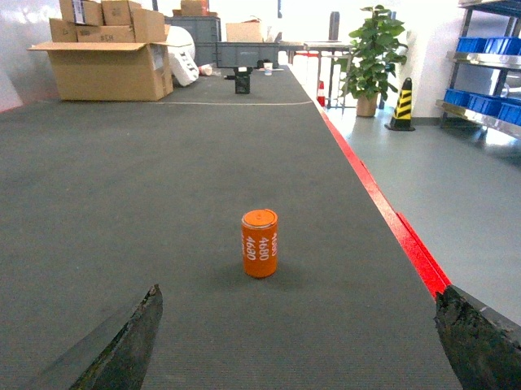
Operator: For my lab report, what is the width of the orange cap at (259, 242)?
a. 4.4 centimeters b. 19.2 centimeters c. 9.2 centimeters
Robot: a
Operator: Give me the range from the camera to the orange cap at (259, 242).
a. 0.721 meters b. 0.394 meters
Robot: b
